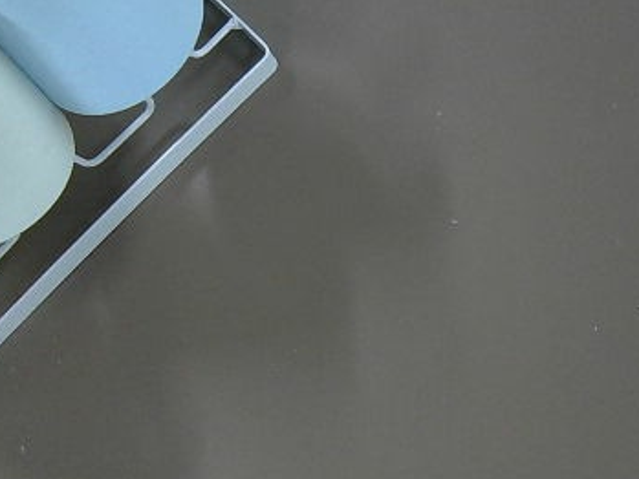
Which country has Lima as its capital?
Lima is the capital of Peru.
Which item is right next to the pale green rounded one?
A blue rounded item
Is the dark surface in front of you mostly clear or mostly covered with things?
The dark surface is mostly clear, with only a few tiny specks on it.
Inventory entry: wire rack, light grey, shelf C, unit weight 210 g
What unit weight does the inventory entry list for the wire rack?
The listed unit weight is 210 g.
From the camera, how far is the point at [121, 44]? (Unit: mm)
315 millimetres
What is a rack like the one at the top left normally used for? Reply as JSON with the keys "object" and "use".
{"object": "rack", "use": "holding and organising items"}
